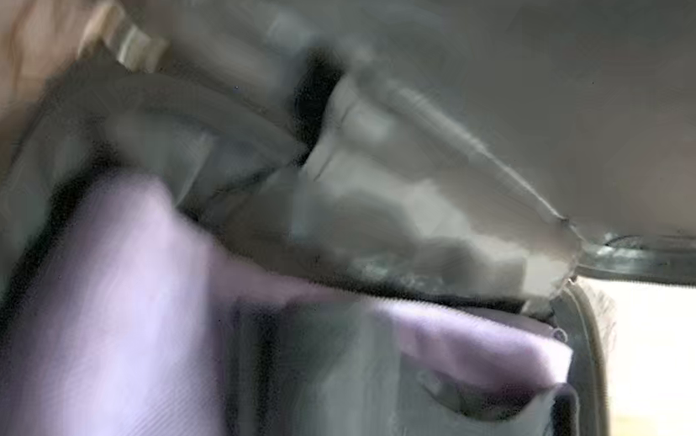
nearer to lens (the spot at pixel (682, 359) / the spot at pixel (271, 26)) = the spot at pixel (271, 26)
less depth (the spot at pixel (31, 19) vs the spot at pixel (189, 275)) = the spot at pixel (189, 275)
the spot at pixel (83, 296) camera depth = 0.115 meters
